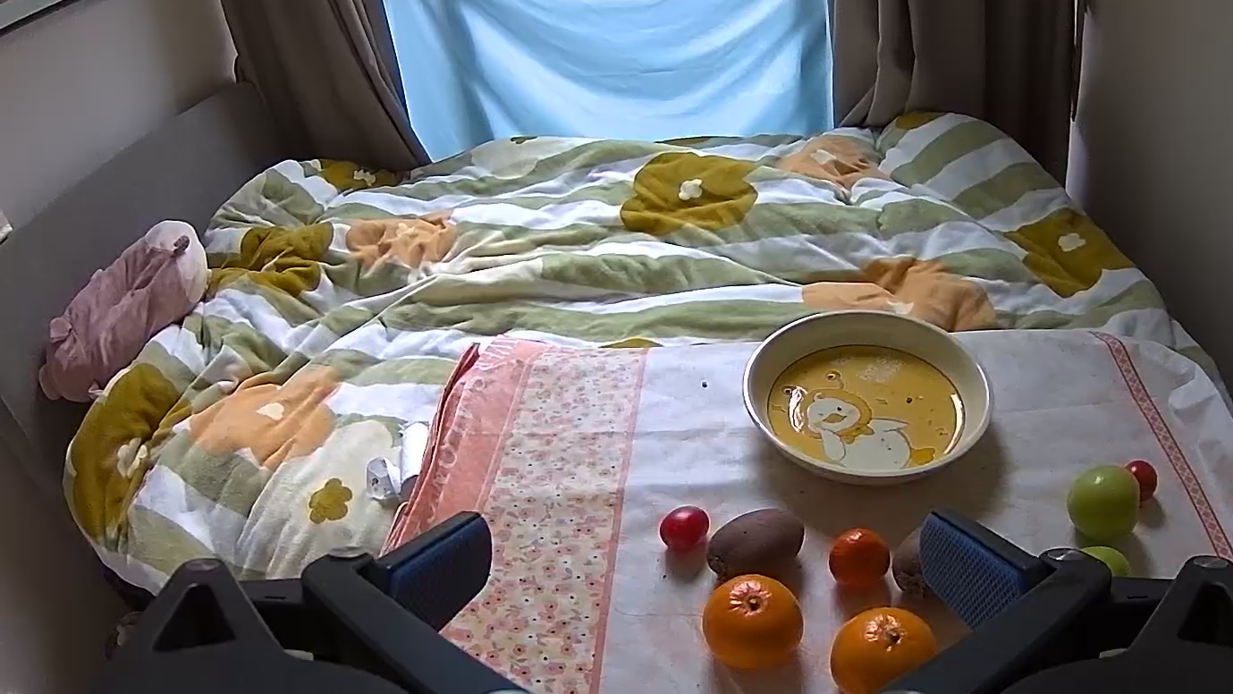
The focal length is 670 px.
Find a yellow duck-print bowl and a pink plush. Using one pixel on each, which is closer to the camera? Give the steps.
Yellow duck-print bowl: pixel (861, 395), depth: about 54.3 cm
Pink plush: pixel (151, 287), depth: about 86.2 cm
Depths: 54.3 < 86.2
Closer: yellow duck-print bowl
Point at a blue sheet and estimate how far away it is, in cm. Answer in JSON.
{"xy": [688, 21], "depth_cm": 153.9}
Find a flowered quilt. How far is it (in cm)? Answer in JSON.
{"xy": [235, 444], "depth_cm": 76.6}
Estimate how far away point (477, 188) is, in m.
1.394
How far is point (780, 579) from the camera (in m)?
0.422
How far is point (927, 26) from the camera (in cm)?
123.4
